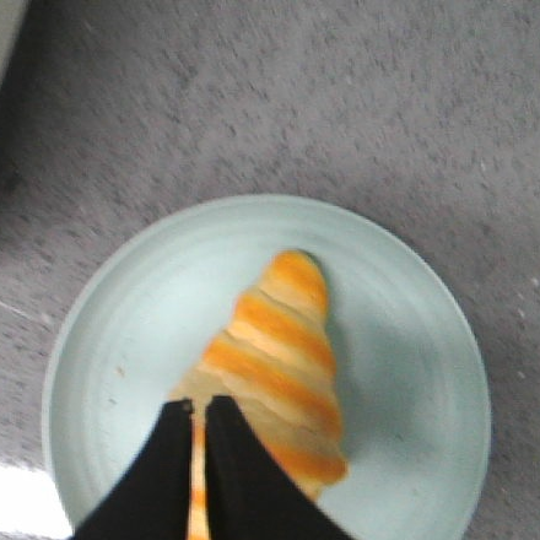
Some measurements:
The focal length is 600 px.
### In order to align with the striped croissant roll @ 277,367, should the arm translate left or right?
Right

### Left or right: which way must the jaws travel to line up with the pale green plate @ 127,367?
Left

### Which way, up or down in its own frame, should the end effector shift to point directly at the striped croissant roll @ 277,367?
Down

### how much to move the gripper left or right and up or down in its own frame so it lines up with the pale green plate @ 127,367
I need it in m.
0.036 m to the left, 0.072 m down

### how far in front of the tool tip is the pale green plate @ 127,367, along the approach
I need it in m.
Approximately 0.163 m

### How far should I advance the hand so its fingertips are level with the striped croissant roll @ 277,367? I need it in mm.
Approximately 132 mm

